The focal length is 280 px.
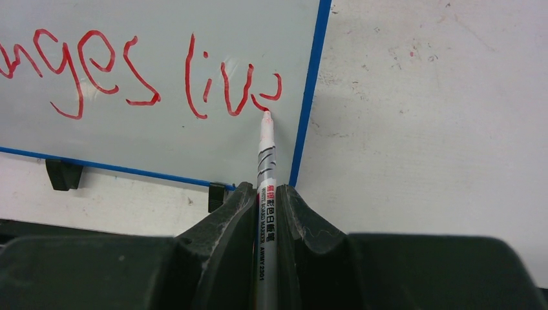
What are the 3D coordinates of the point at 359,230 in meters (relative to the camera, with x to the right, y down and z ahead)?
(0.081, 0.071, 0.260)

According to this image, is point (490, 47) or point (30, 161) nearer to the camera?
point (30, 161)

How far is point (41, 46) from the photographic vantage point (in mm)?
184

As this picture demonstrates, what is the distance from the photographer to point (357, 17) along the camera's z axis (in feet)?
1.006

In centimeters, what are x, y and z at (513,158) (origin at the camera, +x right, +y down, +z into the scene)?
(23.8, 0.4, 27.3)

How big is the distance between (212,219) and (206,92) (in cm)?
11.6

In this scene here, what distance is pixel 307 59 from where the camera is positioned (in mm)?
163

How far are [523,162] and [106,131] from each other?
383 mm

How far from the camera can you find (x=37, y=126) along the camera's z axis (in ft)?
0.751

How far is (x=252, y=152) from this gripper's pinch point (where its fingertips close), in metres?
0.066

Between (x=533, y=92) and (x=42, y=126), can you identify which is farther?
(x=533, y=92)

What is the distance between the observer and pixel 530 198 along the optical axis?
26.5 centimetres

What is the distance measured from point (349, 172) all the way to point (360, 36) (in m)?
0.149

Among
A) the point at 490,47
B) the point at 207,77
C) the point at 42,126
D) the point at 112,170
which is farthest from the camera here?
the point at 490,47

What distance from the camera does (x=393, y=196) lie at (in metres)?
0.266

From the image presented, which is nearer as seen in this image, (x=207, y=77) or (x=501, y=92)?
(x=207, y=77)

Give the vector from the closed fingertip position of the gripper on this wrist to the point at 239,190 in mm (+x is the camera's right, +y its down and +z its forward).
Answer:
(-12, -2, -23)

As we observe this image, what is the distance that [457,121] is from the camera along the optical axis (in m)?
0.282

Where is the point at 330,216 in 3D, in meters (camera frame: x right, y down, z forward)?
(0.055, 0.057, 0.263)

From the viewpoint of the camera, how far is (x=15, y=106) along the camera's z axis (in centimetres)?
21.9

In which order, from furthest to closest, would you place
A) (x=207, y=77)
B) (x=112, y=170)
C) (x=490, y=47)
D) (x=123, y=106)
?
(x=490, y=47), (x=112, y=170), (x=123, y=106), (x=207, y=77)

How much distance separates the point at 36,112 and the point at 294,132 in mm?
204

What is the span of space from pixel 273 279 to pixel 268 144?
8.0 centimetres

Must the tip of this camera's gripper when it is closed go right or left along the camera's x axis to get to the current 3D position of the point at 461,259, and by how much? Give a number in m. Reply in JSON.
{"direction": "right", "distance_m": 0.024}

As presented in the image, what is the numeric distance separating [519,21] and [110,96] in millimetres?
416

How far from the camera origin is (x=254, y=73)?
0.568ft

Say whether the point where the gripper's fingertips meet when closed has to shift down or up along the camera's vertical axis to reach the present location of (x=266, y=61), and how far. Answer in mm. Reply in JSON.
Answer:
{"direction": "up", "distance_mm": 74}
